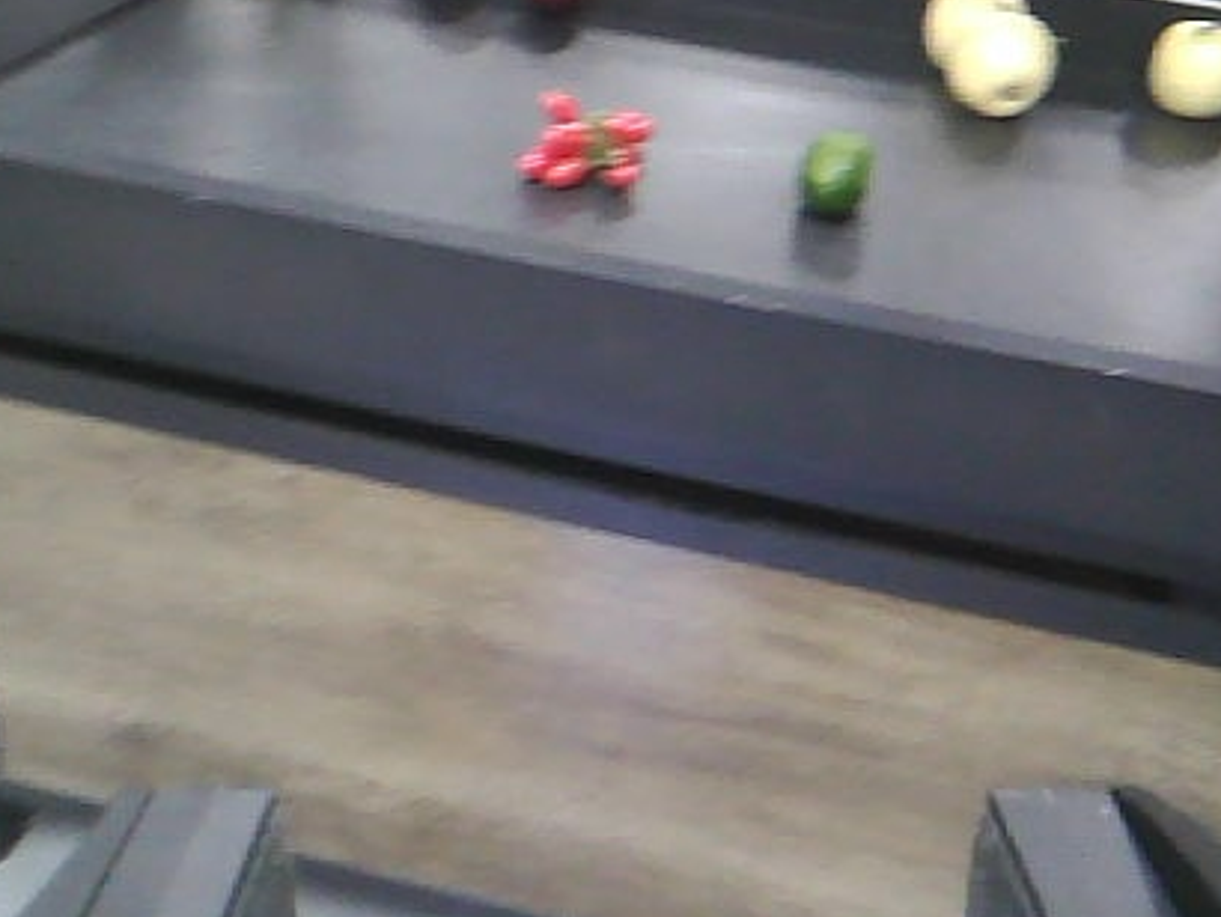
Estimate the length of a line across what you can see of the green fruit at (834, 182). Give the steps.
True size ≈ 6.1 cm
Endpoints: (827, 220), (844, 133)
Size in pixels = √((844 - 827)² + (220 - 133)²) = 89 px
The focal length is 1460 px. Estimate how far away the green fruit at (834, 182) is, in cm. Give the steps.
Distance from the camera = focal length × true size / size in pixels = 1460 × 6.1 / 89 = 100.1 cm
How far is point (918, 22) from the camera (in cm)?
135.2
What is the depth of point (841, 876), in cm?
108.5
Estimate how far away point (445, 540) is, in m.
1.002
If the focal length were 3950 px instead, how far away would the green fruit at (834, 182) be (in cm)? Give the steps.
Distance from the camera = focal length × true size / size in pixels = 3950 × 6.1 / 89 = 270.7 cm
